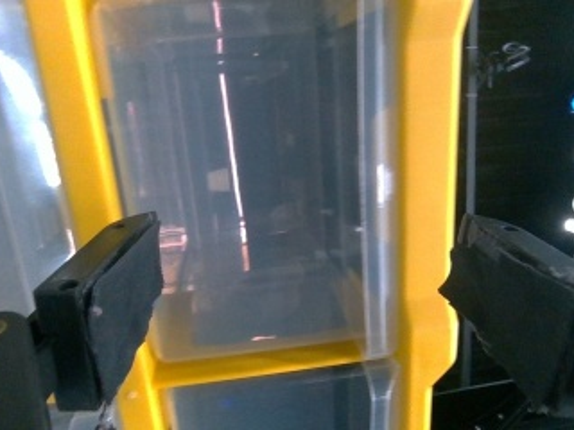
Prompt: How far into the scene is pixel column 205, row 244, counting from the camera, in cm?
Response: 12.5 cm.

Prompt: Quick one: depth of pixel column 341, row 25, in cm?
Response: 11.1 cm.

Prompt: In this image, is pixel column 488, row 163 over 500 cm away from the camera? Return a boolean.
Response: False

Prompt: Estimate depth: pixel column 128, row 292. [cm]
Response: 7.7 cm.

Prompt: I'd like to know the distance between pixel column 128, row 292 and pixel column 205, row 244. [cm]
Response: 4.8 cm.

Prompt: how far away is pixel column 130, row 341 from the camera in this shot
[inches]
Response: 3.1 in.

